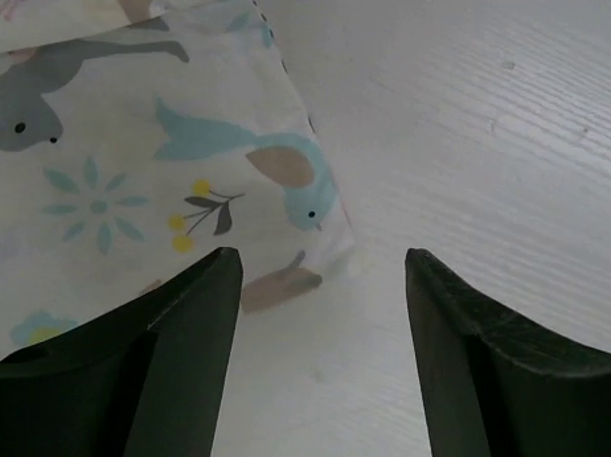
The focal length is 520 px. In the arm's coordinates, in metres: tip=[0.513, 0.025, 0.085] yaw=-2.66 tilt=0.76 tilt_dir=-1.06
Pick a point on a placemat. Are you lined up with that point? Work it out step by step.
Placemat: pixel (99, 181)
Spot straight below the gripper: (328, 223)
Error right in the image ≈ -0.091 m
Error up in the image ≈ 0.017 m
Image right, in the arm's axes = (cos(yaw), sin(yaw)) = (cos(-2.66), sin(-2.66)) = (-0.886, -0.463)
Image up, in the arm's axes = (-sin(yaw), cos(yaw)) = (0.463, -0.886)
Move = error right × image right + error up × image up = -0.091 × (-0.886, -0.463) + 0.017 × (0.463, -0.886) = (0.088, 0.027) m
Target = tip + move = (0.513, 0.025) + (0.088, 0.027) = (0.601, 0.052) m
Distance to move = √(0.088² + 0.027²) = 0.092 m
Lined up (within 0.02 m)? 0.092 ≥ 0.02, so no
